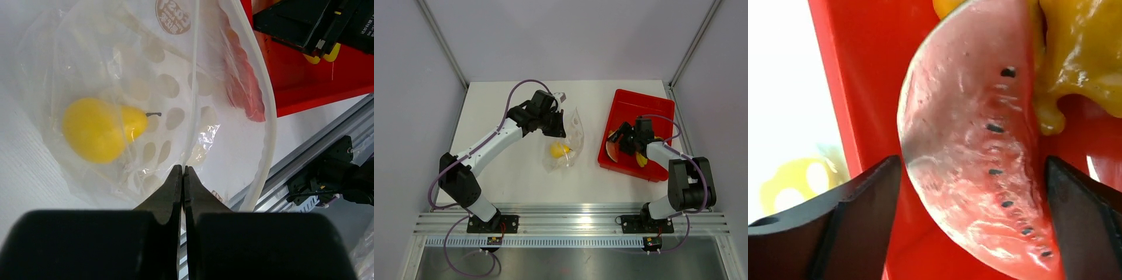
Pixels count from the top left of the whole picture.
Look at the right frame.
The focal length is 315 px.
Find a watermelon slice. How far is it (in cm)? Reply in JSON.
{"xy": [968, 118], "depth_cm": 11.5}
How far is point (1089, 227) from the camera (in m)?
0.093
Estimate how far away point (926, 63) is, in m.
0.111
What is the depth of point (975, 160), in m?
0.121
